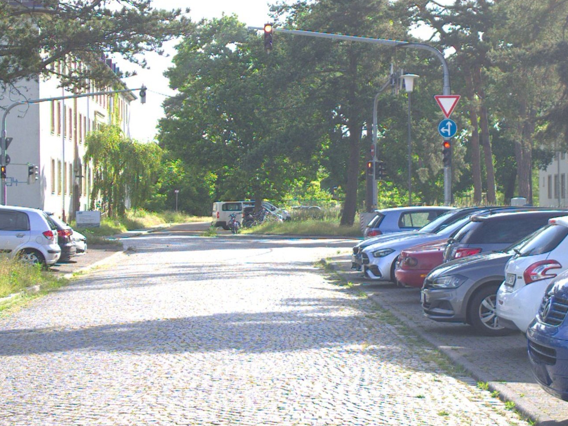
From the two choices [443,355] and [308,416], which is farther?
[443,355]

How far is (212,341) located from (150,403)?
5.16 meters

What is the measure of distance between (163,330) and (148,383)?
5209 mm

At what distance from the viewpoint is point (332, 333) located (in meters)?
18.2

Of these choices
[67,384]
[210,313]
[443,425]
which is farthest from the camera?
[210,313]

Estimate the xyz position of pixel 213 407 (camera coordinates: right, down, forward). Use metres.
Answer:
(-0.53, 1.45, 11.30)

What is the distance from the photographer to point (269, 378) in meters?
13.2

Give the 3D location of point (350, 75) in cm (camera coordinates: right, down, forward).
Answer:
(340, -695, 7722)

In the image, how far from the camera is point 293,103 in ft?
254

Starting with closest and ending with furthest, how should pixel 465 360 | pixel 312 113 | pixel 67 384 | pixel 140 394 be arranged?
pixel 140 394 < pixel 67 384 < pixel 465 360 < pixel 312 113

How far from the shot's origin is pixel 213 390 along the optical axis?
12455 mm

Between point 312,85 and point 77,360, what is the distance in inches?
2391

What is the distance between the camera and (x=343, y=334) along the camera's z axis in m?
18.2

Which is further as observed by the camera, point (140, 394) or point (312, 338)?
point (312, 338)

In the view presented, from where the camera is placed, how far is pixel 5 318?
21.1m

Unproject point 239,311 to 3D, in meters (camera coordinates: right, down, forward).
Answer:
(-0.63, 1.38, 21.47)

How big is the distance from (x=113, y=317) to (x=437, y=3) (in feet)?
178

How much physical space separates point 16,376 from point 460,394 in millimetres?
3973

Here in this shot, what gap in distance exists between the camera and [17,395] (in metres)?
12.0

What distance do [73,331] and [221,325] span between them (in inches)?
72.3

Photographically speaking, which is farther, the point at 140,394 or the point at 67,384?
the point at 67,384

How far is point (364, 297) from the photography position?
85.9ft

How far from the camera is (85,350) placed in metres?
15.7
